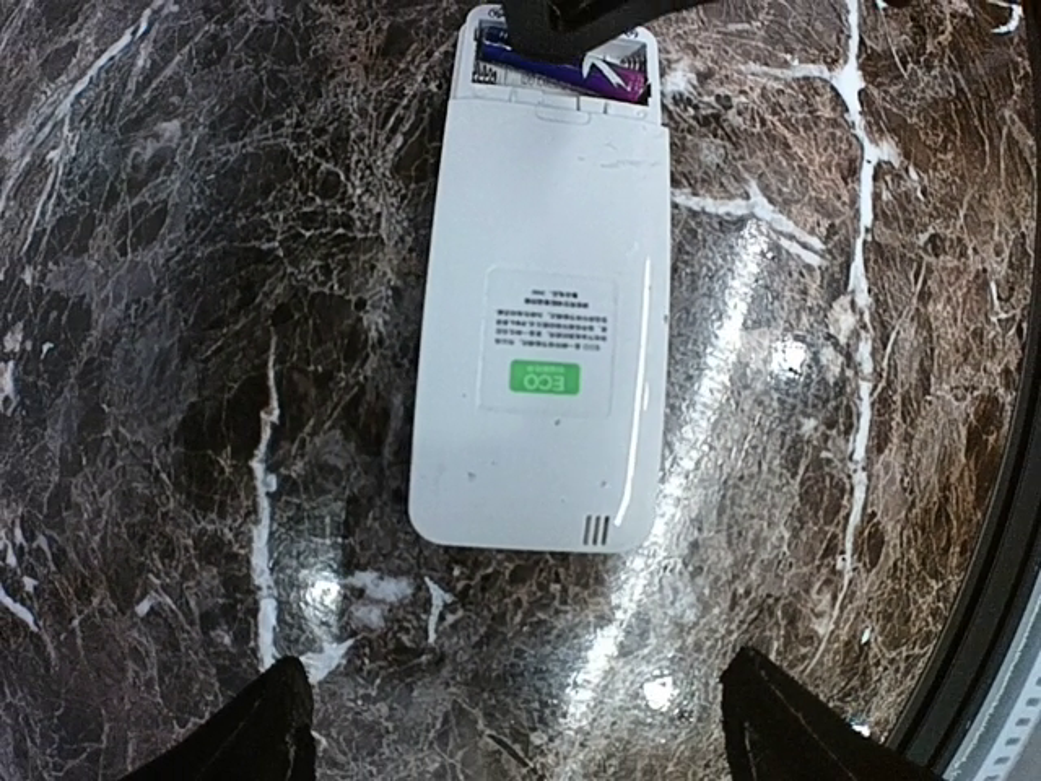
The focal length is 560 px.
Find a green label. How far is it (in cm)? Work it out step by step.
Location: (545, 379)
Edge pixels: (509, 376), (579, 380)
Size in pixels = √((579 − 509)² + (380 − 376)²) = 70 px
Actual size ≈ 1.5 cm
Distance = focal length × actual size / size in pixels = 560 × 1.5 / 70 = 12.0 cm
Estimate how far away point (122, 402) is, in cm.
12.9
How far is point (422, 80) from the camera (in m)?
0.134
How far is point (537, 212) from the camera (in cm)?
11.9
